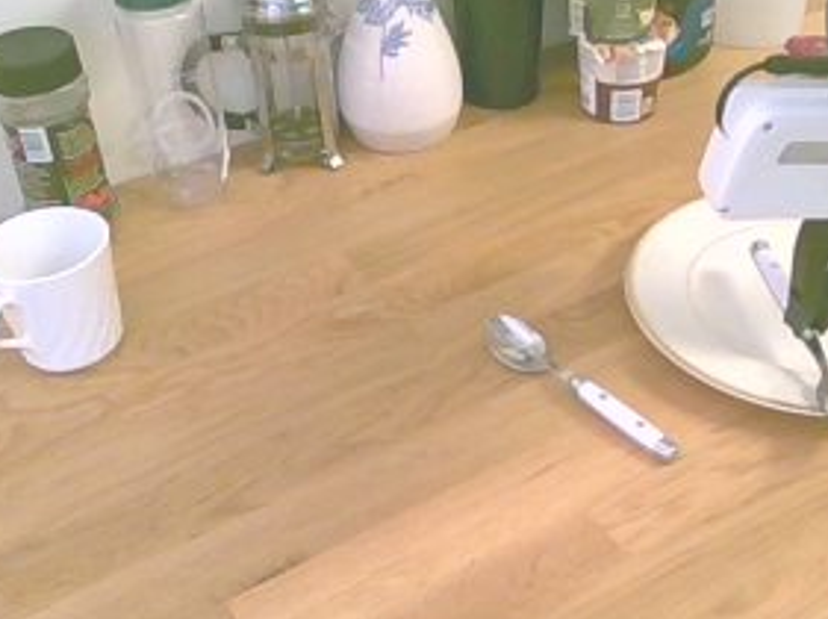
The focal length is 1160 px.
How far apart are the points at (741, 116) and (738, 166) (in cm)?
2.8
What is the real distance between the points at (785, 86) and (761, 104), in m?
0.018
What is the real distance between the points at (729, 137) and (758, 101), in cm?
2.4
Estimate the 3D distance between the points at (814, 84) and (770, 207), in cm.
7.3
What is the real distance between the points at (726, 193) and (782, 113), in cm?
5.4
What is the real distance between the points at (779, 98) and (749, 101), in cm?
1.5
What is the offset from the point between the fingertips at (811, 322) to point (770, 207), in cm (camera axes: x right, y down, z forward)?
-4.8, -6.8, -9.1
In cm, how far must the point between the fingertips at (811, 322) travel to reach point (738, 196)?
14.1
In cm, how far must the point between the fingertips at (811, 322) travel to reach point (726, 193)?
14.7
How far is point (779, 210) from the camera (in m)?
0.647
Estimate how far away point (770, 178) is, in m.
0.632
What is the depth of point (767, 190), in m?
0.637
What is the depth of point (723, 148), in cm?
62.4
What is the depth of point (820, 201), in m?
0.648
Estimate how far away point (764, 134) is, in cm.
61.2
